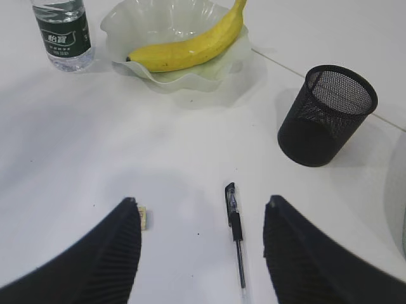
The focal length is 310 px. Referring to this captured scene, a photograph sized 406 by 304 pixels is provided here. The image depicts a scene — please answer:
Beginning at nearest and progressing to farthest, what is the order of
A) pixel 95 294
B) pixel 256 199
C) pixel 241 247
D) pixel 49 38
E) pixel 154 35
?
pixel 95 294
pixel 241 247
pixel 256 199
pixel 49 38
pixel 154 35

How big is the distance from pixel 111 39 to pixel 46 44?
0.09 m

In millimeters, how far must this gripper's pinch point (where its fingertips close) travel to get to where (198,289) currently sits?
219

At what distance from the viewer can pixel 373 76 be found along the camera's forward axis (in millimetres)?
548

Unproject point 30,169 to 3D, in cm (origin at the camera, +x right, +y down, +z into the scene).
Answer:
(-19.8, 3.3, 35.7)

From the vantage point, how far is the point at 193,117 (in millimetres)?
437

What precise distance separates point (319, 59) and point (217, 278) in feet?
1.40

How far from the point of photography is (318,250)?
80 millimetres

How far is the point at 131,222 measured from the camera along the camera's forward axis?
10.0cm

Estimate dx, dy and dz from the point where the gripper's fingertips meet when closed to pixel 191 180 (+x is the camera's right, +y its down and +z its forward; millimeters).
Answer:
(-14, 24, 254)

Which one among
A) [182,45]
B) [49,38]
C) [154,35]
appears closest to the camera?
[49,38]

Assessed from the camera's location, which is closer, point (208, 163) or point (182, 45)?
point (208, 163)

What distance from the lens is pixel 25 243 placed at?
30.8cm

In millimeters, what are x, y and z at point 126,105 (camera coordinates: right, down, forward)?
(-108, -48, 435)

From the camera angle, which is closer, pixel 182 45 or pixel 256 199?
pixel 256 199

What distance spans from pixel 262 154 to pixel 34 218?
275 millimetres

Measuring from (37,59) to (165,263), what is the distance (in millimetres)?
357

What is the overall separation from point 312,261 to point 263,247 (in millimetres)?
278

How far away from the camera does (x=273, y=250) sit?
4.22 inches

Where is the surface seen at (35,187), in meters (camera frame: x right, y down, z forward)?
(-0.186, 0.052, 0.345)

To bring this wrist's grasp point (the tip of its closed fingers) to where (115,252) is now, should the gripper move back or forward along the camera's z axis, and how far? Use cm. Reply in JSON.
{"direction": "back", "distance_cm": 3.5}

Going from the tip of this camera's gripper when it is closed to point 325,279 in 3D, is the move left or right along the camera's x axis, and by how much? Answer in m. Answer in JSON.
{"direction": "right", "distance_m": 0.027}

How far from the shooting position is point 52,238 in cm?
31.5

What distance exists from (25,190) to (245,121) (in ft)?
0.94

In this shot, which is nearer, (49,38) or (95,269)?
(95,269)

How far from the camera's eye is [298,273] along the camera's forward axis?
3.39 inches

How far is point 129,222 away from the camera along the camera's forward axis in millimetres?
99
